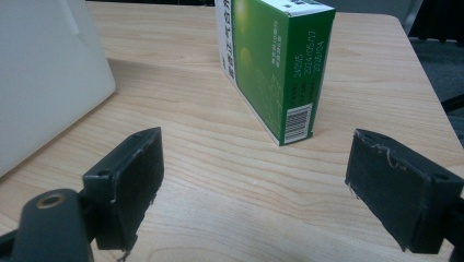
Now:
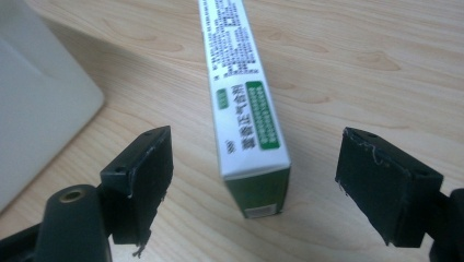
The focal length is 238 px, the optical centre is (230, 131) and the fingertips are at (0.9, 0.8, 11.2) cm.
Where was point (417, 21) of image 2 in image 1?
[359, 34]
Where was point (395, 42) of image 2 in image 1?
[350, 43]
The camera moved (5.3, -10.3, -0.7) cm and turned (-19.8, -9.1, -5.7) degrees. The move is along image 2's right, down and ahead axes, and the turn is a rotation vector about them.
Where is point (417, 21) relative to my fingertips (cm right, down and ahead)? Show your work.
In image 1: (359, 34)
Lens distortion: small
Corrected for the turn = (359, 34) rotated by (19.8, 9.1, 5.7) degrees = (474, -84)
Parallax in y = -84 - 21 = -105 px
Pixels from centre = -84 - 131 = -215 px
Depth = (focal length × move down - pixels from centre × move ahead) / parallax = (238 × (-10.3) - (-215) × (-0.7)) / (-105) = (-2451.4 - 150.5) / (-105) = -2601.9 / (-105) = 24.8 cm
Right of the camera ≈ 19.6 cm
Down from the camera ≈ -11.6 cm
Offset = (right, down, depth) - fingertips = (19.6, -11.6, 24.8) - (0.9, 0.8, 11.2) = (18.7, -12.4, 13.6) cm
Between the fingers? no
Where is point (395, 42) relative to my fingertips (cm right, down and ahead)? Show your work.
In image 1: (350, 43)
Lens distortion: small
Corrected for the turn = (350, 43) rotated by (19.8, 9.1, 5.7) degrees = (455, -68)
Parallax in y = -68 - 42 = -110 px
Pixels from centre = -68 - 131 = -199 px
Depth = (focal length × move down - pixels from centre × move ahead) / parallax = (238 × (-10.3) - (-199) × (-0.7)) / (-110) = (-2451.4 - 139.3) / (-110) = -2590.7 / (-110) = 23.6 cm
Right of the camera ≈ 16.5 cm
Down from the camera ≈ -9.0 cm
Offset = (right, down, depth) - fingertips = (16.5, -9.0, 23.6) - (0.9, 0.8, 11.2) = (15.6, -9.8, 12.4) cm
Between the fingers? no
